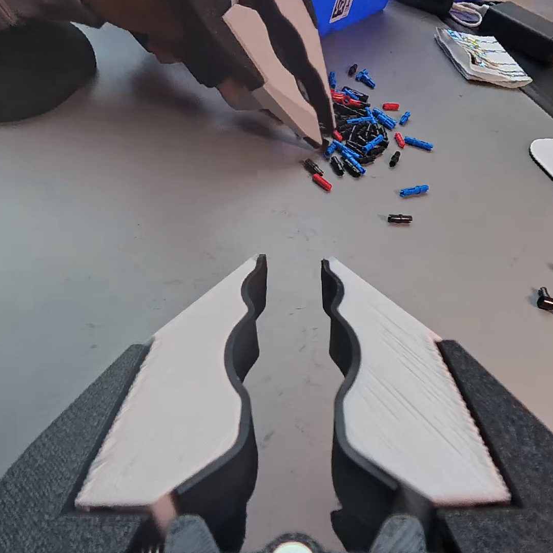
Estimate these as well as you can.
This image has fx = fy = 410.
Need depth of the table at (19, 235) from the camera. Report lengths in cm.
Approximately 21.7 centimetres
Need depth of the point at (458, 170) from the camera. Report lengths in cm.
Approximately 33.1 centimetres
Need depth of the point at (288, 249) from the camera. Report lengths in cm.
Approximately 24.4 centimetres
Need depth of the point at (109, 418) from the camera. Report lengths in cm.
Approximately 7.6 centimetres
